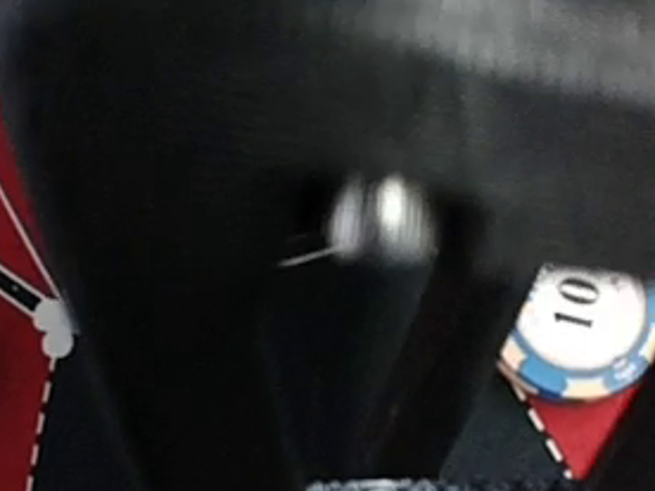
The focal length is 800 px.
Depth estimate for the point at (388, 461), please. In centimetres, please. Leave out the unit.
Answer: 11.0
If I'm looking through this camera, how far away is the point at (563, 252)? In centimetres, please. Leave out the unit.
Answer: 4.4
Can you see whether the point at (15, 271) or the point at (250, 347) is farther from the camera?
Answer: point at (15, 271)
